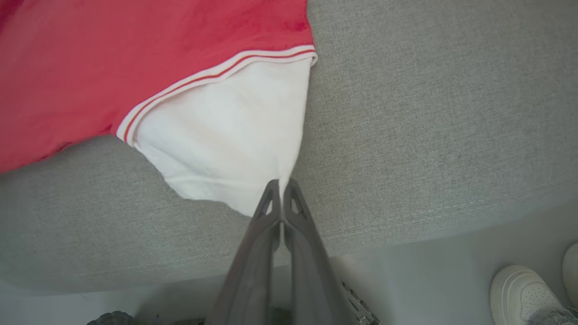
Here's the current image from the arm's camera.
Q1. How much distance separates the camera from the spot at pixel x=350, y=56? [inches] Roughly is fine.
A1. Roughly 7 inches.

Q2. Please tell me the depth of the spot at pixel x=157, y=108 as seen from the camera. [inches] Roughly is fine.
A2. Roughly 6 inches.

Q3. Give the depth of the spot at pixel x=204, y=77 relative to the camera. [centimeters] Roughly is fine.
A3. The depth is 16 centimeters.

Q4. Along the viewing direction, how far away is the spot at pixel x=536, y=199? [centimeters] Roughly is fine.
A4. 17 centimeters or so.

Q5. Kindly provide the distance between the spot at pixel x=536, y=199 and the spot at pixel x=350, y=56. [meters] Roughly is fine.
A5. About 0.19 meters apart.

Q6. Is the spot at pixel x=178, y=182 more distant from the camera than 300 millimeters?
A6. No.

